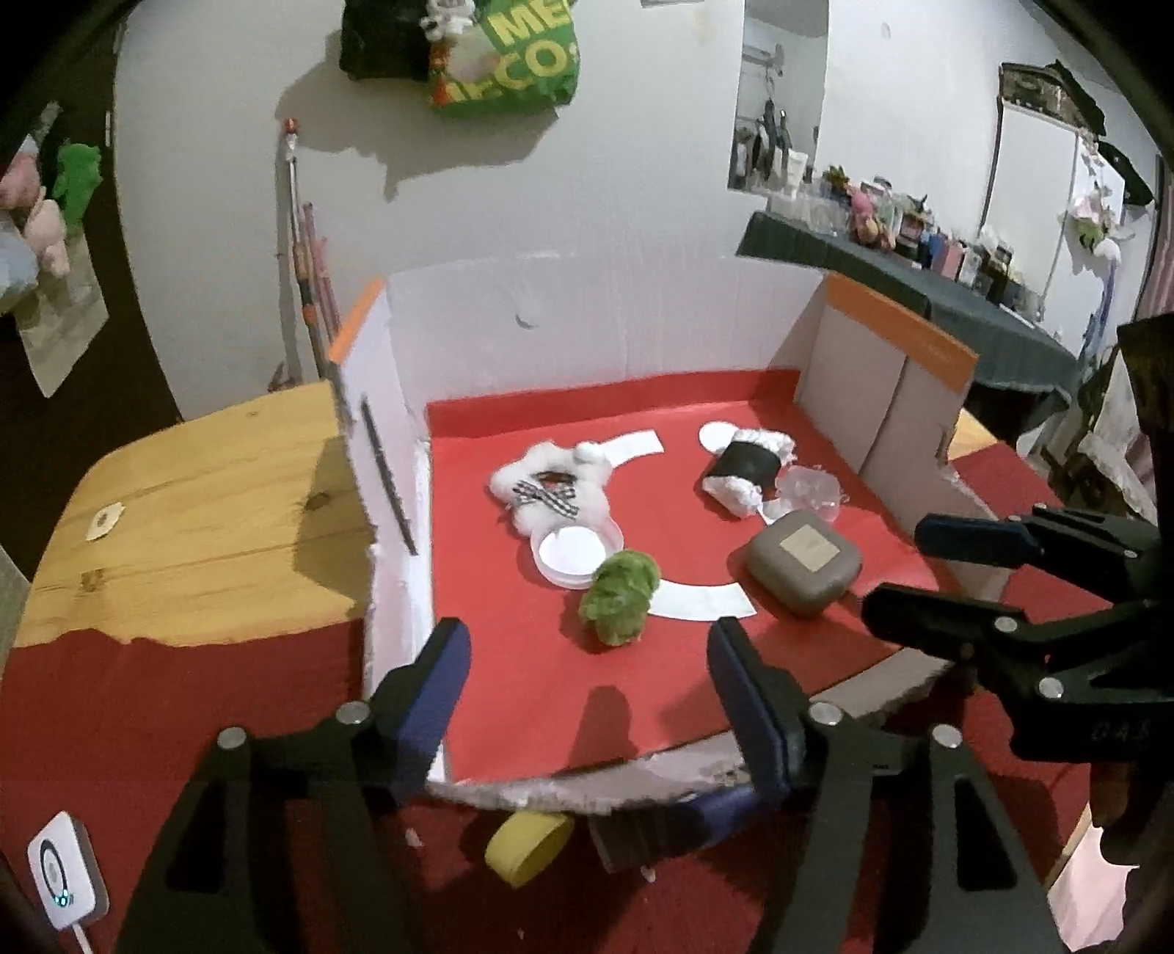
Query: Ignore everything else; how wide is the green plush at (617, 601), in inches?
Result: about 0.9 inches
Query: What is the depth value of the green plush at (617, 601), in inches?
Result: about 6.3 inches
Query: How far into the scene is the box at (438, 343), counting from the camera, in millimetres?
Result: about 222 millimetres
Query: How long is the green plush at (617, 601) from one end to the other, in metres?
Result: about 0.037 metres
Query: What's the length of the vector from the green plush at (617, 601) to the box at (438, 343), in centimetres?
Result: about 16.6 centimetres
